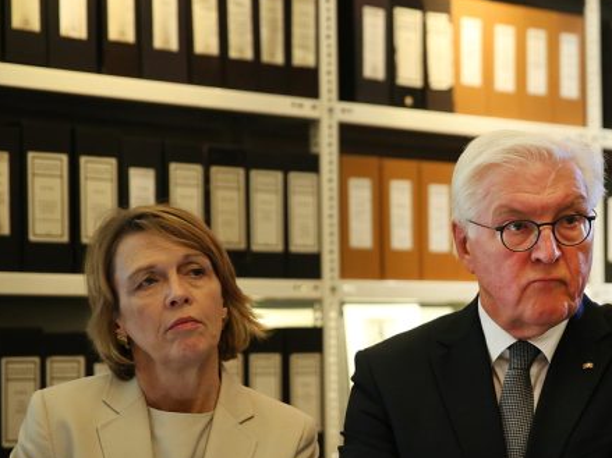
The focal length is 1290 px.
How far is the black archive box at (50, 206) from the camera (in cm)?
290.2
